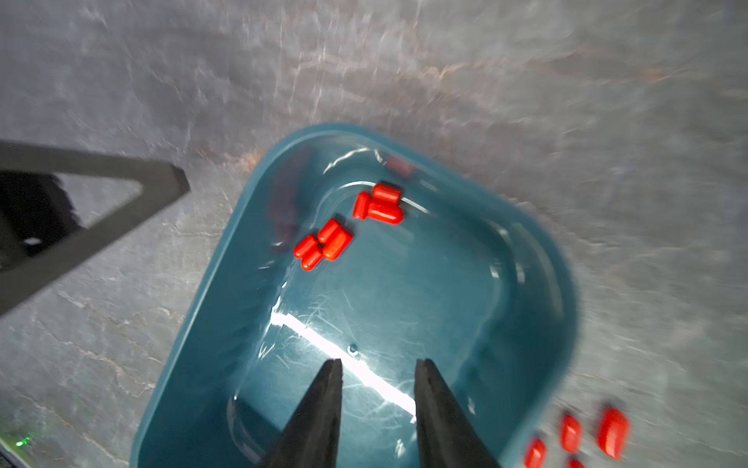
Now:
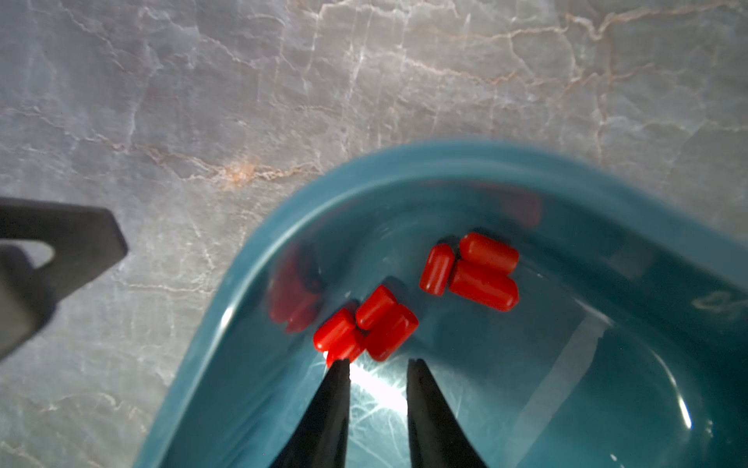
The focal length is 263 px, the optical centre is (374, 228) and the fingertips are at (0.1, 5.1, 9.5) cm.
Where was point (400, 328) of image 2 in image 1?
[342, 240]
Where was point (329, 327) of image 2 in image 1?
[302, 244]
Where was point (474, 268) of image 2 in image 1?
[378, 202]
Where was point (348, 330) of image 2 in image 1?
[314, 244]
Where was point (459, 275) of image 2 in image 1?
[371, 207]
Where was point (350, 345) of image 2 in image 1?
[315, 253]
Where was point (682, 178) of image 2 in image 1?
[487, 149]
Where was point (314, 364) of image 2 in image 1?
[293, 268]
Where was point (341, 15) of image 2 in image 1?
[308, 71]
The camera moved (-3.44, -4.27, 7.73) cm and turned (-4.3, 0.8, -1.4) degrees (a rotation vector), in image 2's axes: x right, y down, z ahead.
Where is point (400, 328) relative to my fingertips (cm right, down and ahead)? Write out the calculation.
In image 1: (342, 240)
Lens distortion: small
Without the rotation = (342, 240) rotated by (4.3, -0.8, 1.4) degrees = (338, 219)
Disparity in y = 219 − 328 = -109 px
Pixels from centre = 219 − 228 = -9 px
Depth = (focal length × move down − pixels from centre × move ahead) ÷ disparity = (263 × (-4.27) − (-9) × 7.73) ÷ (-109) = (-1123.01 − (-69.57)) ÷ (-109) = -1053.44 ÷ (-109) = 9.7 cm
Right of the camera ≈ 0.9 cm
Down from the camera ≈ 3.4 cm
Offset = (right, down, depth) − fingertips = (0.9, 3.4, 9.7) − (0.1, 5.1, 9.5) = (0.8, -1.7, 0.2) cm
Would closing now pinch that exact spot? maybe
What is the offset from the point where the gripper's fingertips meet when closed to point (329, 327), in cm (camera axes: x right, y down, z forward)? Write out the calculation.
In image 1: (302, 244)
Lens distortion: small
Without the rotation = (302, 244) rotated by (4.3, -0.8, 1.4) degrees = (298, 222)
Disparity in y = 222 − 327 = -105 px
Pixels from centre = 222 − 228 = -6 px
Depth = (focal length × move down − pixels from centre × move ahead) ÷ disparity = (263 × (-4.27) − (-6) × 7.73) ÷ (-105) = (-1123.01 − (-46.38)) ÷ (-105) = -1076.63 ÷ (-105) = 10.3 cm
Right of the camera ≈ -1.7 cm
Down from the camera ≈ 3.6 cm
Offset = (right, down, depth) − fingertips = (-1.7, 3.6, 10.3) − (0.1, 5.1, 9.5) = (-1.8, -1.5, 0.8) cm
Would closing now pinch that exact spot? maybe
